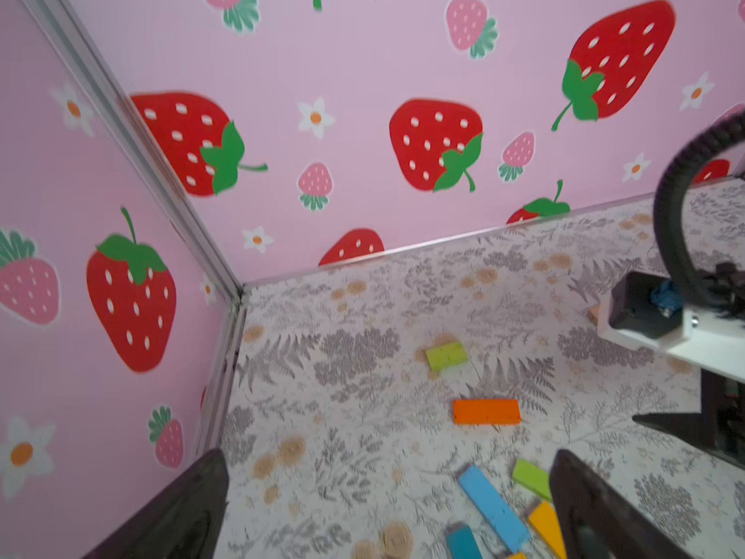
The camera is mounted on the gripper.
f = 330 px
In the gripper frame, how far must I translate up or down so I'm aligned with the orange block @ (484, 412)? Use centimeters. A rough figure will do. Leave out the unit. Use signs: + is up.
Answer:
-27
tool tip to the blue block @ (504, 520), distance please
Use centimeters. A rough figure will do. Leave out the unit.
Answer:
37
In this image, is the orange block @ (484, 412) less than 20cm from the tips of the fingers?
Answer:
no
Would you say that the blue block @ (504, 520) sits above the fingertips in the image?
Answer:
no
